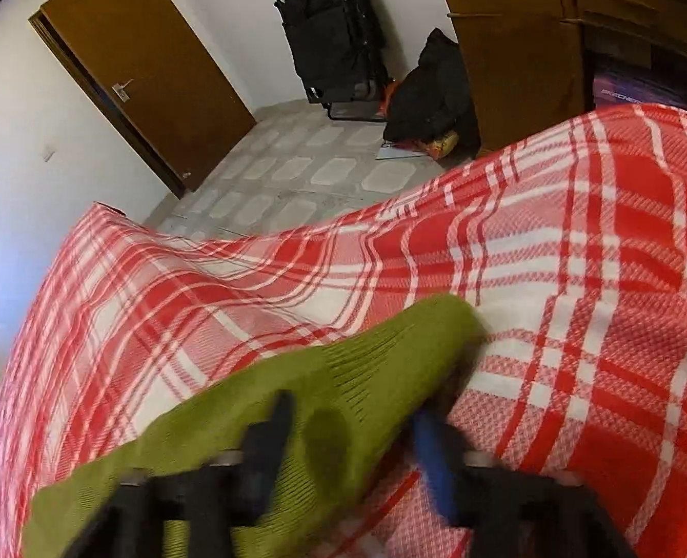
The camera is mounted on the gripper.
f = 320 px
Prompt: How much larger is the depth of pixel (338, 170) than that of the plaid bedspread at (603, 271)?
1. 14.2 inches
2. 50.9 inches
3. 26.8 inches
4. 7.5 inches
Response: 2

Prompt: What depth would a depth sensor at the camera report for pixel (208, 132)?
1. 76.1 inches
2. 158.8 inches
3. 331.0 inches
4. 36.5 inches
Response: 1

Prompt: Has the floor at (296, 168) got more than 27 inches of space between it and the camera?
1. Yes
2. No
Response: 1

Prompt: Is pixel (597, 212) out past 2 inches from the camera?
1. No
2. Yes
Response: 2

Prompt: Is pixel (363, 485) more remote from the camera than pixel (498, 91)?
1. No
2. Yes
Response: 1

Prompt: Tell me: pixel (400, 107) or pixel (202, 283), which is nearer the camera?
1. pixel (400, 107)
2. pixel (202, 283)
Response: 2

